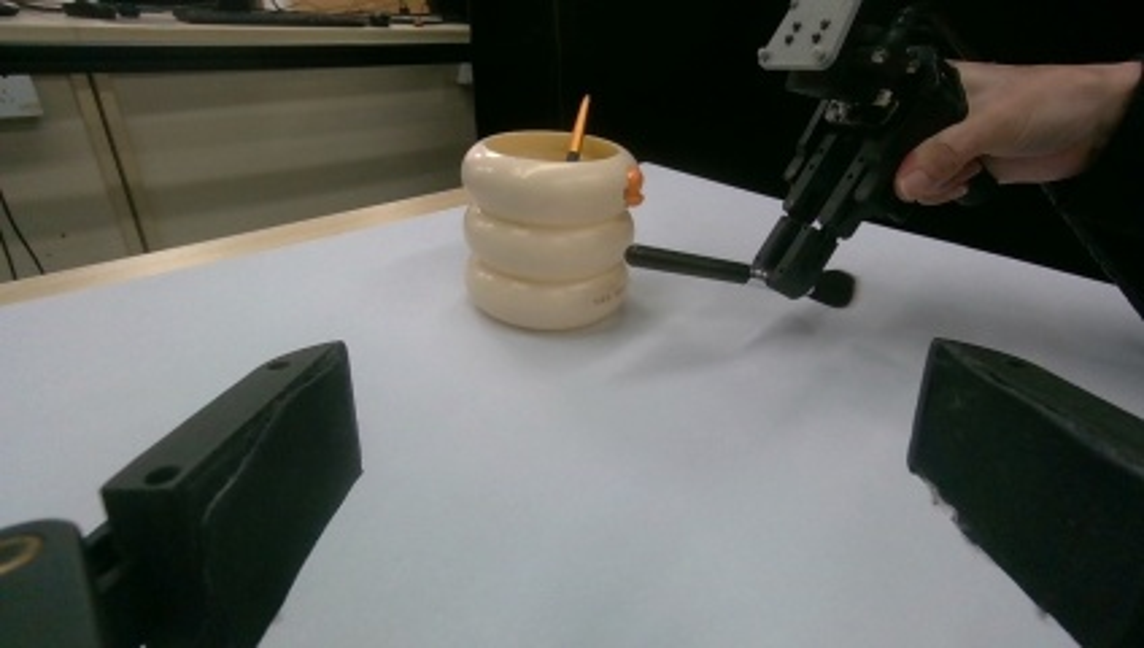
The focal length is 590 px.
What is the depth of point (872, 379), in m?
0.32
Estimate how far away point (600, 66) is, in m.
1.35
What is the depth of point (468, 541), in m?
0.21
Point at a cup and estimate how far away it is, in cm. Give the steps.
Pixel: (549, 228)
Edges: (465, 229), (632, 229)
Apparent size = 632 - 465 = 167 px
Physical size ≈ 9.6 cm
Depth = focal length * physical size / apparent size = 590 * 9.6 / 167 = 33.9 cm
